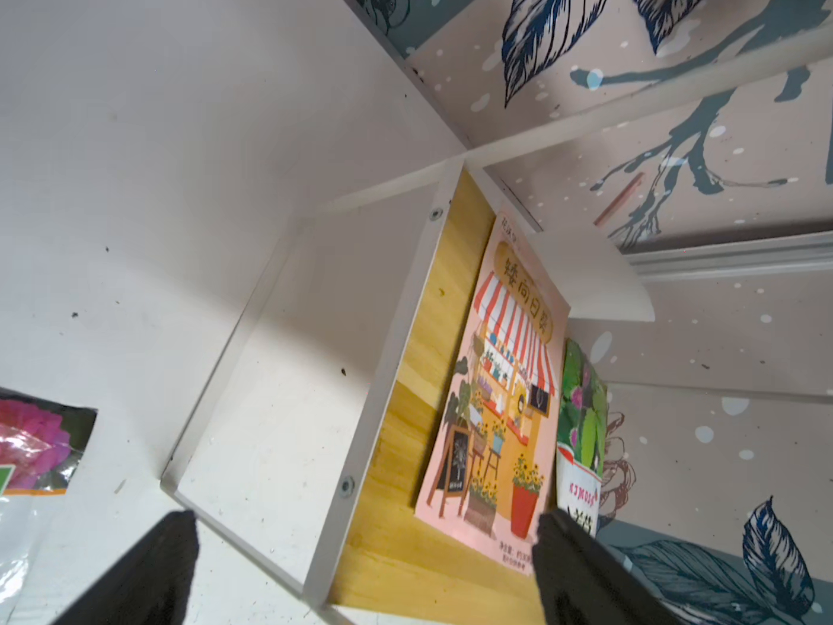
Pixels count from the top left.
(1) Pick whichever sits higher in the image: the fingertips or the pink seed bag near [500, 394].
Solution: the pink seed bag near [500, 394]
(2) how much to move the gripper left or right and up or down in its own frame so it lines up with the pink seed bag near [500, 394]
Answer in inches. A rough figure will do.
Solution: right 3; down 2
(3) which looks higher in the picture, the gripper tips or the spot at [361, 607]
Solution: the gripper tips
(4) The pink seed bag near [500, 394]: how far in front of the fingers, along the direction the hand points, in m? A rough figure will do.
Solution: 0.11
